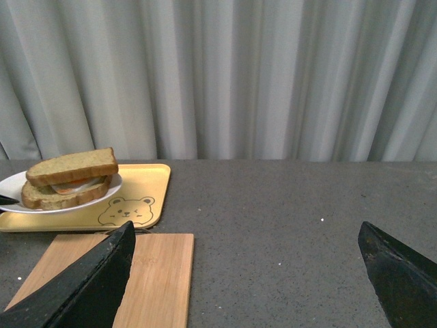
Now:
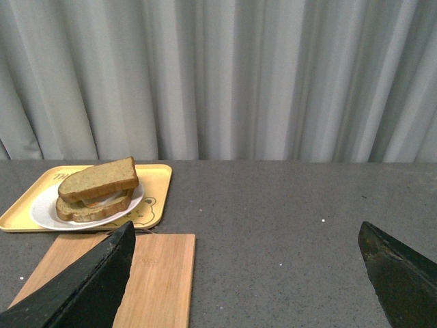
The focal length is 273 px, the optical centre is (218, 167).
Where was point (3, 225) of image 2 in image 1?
[1, 225]
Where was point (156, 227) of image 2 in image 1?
[154, 226]
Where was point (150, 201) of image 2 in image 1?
[149, 201]
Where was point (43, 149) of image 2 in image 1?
[41, 149]
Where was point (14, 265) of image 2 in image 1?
[12, 265]
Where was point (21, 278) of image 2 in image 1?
[19, 278]
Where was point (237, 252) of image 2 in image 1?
[235, 251]
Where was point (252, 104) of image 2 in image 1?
[251, 104]
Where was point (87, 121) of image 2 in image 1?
[86, 120]
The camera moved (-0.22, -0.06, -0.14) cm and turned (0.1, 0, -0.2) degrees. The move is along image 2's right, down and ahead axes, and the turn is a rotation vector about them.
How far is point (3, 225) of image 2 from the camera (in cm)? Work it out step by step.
Same point in image 1: (1, 225)
Lens distortion: small
With the camera's turn undone = (1, 225) rotated by (-0.1, 0, 0.2) degrees = (1, 225)
Shift in x = 1 - 3 = -2 px, too small to triangulate
Depth ≈ 51.4 cm
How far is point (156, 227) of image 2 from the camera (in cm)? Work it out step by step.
Same point in image 1: (154, 226)
Lens distortion: small
With the camera's turn undone = (154, 226) rotated by (-0.1, 0, 0.2) degrees = (154, 226)
Shift in x = 154 - 156 = -2 px, too small to triangulate
Depth ≈ 51.1 cm
